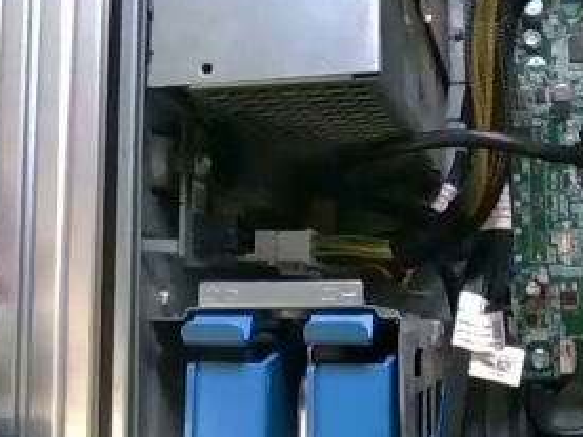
1. Looking at this photo, would you say pixel <291, 64> is nearer to the camera than pixel <504, 38>?
Yes
2. Looking at this photo, what's the depth of pixel <207, 238> (cm)? Leave out the unit.
24.1
3. Pixel <497, 72> — depth (cm)? Leave out the unit.
26.5
4. Give me the range from the camera to pixel <297, 240>. In cm, please. Leave out the unit.
27.4
